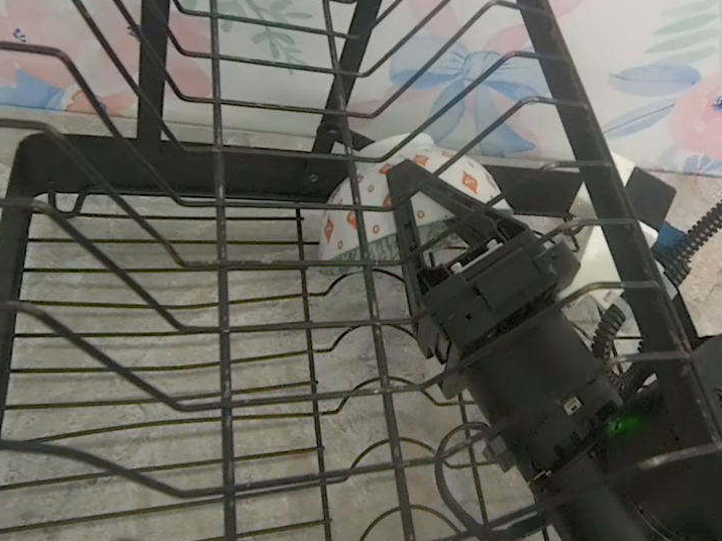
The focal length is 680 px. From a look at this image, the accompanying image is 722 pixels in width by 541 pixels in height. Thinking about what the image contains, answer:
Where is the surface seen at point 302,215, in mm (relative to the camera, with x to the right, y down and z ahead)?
(-35, -36, 463)

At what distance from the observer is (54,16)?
44.6 cm

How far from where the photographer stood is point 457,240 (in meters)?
0.350

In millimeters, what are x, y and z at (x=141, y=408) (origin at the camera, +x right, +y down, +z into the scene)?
(-114, 68, 409)

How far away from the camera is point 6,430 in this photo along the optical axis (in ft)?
1.280

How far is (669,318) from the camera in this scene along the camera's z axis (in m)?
0.201

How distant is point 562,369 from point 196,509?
21.0 cm

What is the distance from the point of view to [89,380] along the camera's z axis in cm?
41.0

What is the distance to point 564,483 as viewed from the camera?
11.11 inches

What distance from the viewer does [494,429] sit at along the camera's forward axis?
29.8 cm

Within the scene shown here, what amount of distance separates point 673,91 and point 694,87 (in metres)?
0.019

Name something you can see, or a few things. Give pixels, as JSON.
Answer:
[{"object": "pale green bowl", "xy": [343, 221]}]

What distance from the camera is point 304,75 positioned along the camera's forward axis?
0.504m
